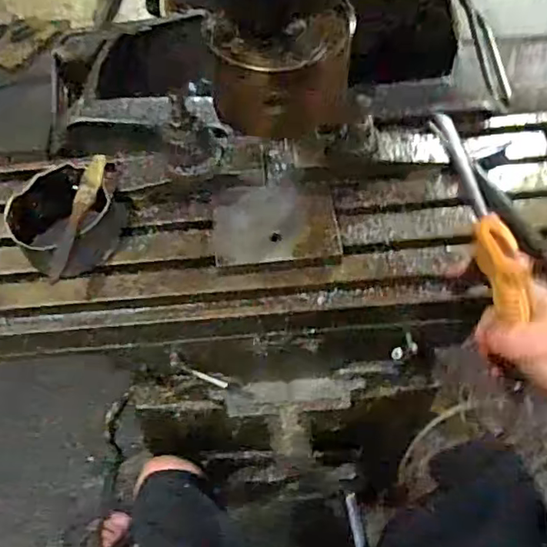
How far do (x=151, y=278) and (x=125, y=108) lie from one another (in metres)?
0.244

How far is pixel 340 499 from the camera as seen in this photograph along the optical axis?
696 millimetres

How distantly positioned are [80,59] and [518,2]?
4.738 feet

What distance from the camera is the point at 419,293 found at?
589mm

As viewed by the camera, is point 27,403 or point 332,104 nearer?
point 332,104

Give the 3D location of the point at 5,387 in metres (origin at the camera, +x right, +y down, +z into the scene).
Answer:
(-0.640, 0.270, 1.311)

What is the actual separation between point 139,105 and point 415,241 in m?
0.367

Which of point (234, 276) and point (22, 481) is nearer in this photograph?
point (234, 276)

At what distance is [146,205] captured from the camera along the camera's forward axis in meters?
0.643

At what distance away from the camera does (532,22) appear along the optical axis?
6.025 feet

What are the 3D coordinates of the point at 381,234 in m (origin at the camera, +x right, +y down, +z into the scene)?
(0.112, -0.040, 0.627)

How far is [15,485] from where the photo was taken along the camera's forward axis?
4.147 feet

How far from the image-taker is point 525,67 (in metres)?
1.952

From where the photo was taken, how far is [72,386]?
52.80 inches

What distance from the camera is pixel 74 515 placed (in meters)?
1.138

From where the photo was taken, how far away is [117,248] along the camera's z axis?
24.53 inches

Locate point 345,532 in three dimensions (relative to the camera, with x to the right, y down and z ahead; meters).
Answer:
(0.086, 0.312, 0.682)

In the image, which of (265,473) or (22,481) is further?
(22,481)

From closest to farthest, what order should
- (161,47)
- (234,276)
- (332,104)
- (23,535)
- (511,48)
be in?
(332,104) → (234,276) → (161,47) → (23,535) → (511,48)

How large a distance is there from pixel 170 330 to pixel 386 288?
0.734ft

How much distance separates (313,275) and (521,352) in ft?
0.732

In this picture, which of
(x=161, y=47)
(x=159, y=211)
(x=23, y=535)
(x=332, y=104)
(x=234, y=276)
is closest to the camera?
(x=332, y=104)

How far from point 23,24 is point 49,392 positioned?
3.113 ft
